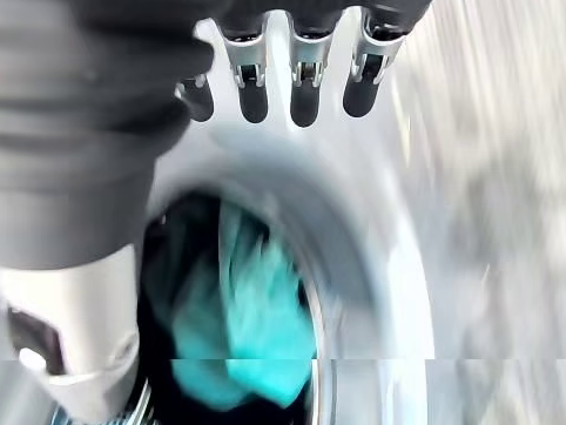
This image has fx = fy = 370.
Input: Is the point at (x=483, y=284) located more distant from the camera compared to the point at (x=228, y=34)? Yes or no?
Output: yes
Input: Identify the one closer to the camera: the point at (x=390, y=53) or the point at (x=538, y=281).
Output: the point at (x=390, y=53)
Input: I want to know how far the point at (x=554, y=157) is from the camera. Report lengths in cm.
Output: 46.3 cm
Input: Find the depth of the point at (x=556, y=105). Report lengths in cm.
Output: 45.6 cm
